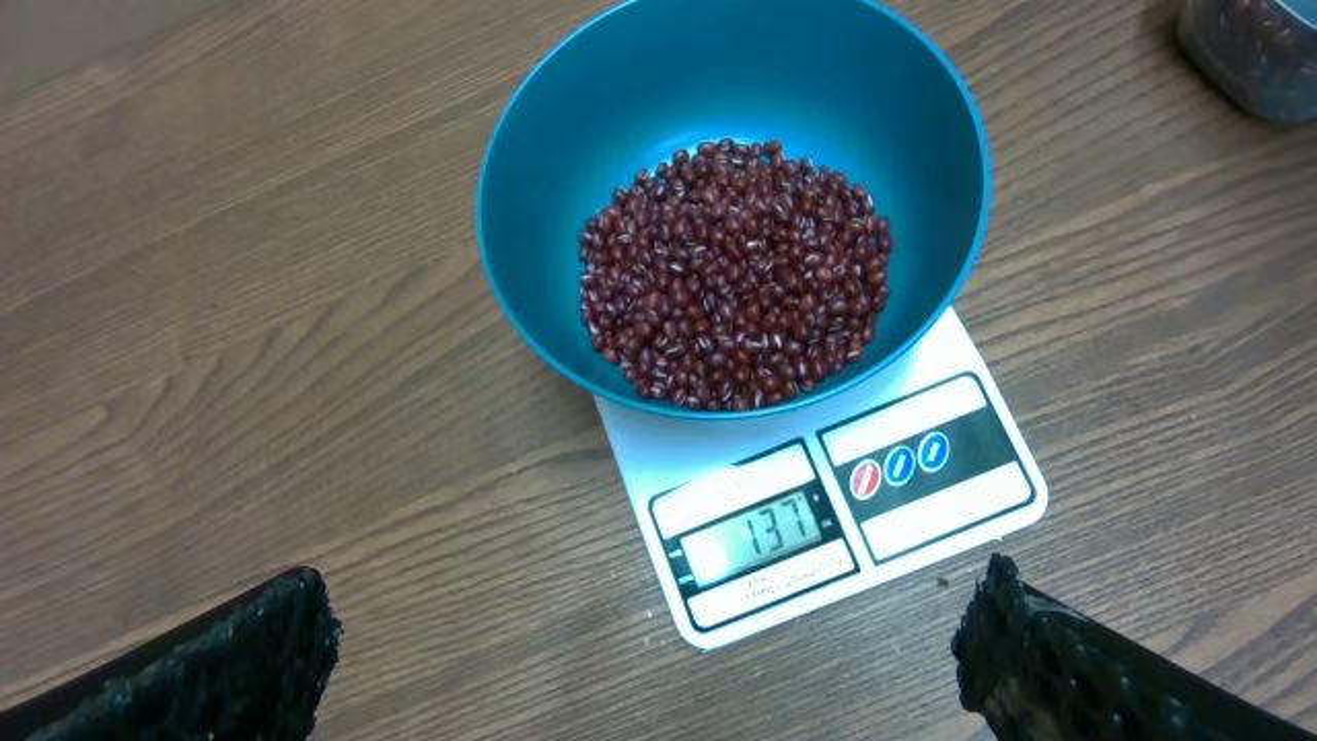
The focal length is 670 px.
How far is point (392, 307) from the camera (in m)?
0.343
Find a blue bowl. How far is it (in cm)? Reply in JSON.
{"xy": [815, 73], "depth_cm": 26.3}
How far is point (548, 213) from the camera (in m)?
0.269
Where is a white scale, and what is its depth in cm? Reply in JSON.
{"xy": [803, 503], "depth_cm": 26.4}
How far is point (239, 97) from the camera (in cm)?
40.8
